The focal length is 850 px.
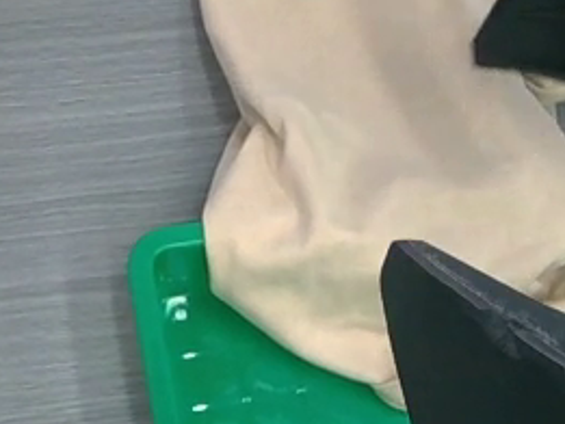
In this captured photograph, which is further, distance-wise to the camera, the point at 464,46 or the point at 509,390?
the point at 464,46

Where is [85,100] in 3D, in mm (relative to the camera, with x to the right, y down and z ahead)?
(-109, -62, 460)

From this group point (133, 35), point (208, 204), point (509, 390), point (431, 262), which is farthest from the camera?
point (133, 35)

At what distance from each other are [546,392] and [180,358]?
1.063 ft

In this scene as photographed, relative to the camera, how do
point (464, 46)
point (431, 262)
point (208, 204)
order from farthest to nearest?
1. point (464, 46)
2. point (208, 204)
3. point (431, 262)

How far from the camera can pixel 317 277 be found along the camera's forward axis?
0.39 m

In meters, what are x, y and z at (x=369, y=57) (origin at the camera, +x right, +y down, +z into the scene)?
(0.044, -0.081, 0.452)

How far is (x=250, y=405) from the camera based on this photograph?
409 mm

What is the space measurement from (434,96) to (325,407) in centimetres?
16.1

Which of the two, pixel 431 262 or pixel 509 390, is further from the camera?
pixel 431 262

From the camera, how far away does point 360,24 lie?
451 mm

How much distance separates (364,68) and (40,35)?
18.4 cm

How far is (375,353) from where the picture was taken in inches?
15.46

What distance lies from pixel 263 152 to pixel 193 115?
80mm

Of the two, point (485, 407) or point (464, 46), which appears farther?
point (464, 46)

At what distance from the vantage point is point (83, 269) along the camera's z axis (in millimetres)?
423

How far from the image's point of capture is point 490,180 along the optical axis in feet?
1.32

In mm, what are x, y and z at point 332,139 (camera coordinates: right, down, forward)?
(23, -36, 419)

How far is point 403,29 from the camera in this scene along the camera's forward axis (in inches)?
17.64

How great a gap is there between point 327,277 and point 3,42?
9.10 inches

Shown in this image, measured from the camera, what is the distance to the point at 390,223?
391 mm

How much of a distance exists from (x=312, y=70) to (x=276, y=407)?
173 mm

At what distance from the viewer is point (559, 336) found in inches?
4.15
